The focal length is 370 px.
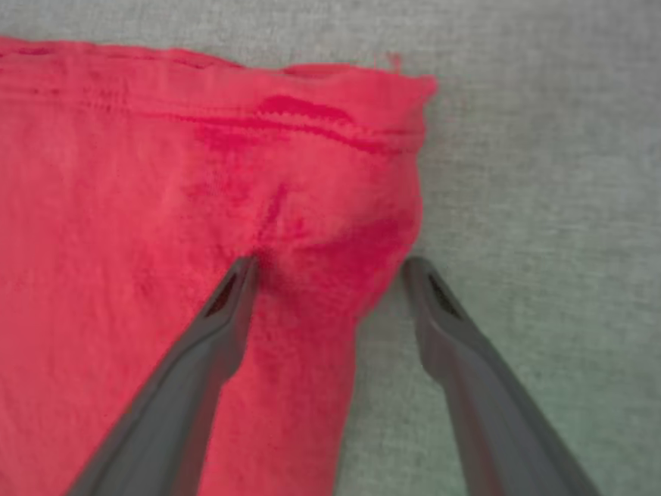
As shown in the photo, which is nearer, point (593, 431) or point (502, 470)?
point (502, 470)

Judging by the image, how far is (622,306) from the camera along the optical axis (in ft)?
0.316

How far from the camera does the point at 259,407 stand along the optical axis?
0.369ft

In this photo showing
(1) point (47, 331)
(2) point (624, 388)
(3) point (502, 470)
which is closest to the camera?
(3) point (502, 470)

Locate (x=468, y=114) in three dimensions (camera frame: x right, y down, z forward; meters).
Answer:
(0.038, -0.037, 0.103)

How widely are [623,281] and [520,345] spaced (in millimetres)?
31

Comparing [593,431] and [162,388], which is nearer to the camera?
[162,388]

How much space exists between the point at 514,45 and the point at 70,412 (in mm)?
182

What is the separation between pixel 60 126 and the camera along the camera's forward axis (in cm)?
12.3

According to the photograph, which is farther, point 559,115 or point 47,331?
point 47,331

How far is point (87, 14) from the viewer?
126 mm

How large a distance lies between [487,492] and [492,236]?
63mm

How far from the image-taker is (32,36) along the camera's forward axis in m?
0.130

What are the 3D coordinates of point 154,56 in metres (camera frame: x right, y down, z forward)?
(-0.058, -0.064, 0.120)

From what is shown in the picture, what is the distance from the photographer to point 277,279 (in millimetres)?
109

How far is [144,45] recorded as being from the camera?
0.121 meters

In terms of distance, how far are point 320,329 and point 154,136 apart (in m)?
0.081

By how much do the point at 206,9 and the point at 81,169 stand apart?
0.068 metres

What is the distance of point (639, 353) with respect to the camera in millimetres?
96

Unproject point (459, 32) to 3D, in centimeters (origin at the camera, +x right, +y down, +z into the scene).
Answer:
(3.7, -6.1, 10.4)

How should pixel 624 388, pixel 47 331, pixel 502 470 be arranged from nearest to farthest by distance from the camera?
pixel 502 470, pixel 624 388, pixel 47 331

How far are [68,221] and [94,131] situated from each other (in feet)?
0.105

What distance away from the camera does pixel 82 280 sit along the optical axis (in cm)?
12.2
